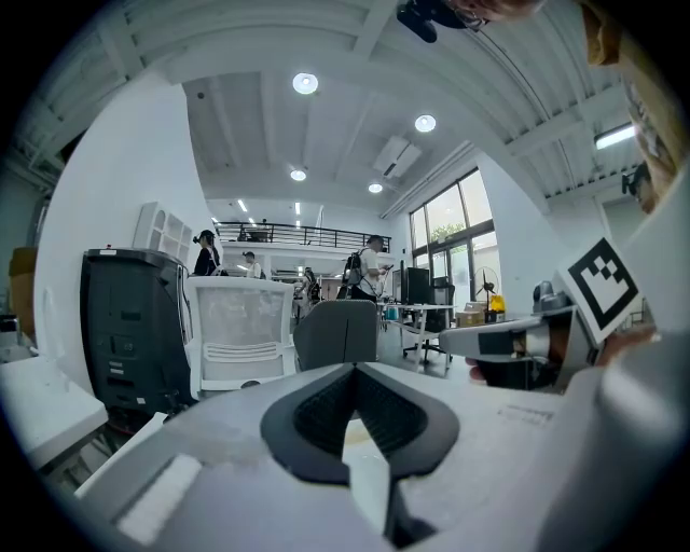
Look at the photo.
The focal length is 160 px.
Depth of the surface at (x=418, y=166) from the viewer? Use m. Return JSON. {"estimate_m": 4.03}
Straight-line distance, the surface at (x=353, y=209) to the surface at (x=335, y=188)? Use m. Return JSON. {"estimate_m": 1.03}
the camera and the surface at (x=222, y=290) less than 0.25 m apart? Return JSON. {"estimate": false}
